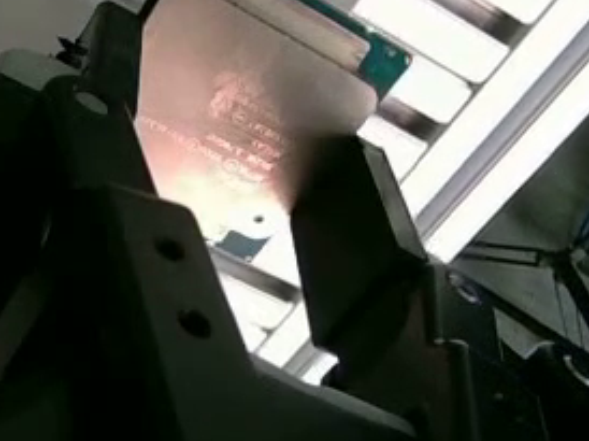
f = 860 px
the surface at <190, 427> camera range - 67 mm
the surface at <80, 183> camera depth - 91 mm
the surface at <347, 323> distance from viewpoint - 136 mm
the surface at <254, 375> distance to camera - 78 mm
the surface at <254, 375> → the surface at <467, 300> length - 52 mm
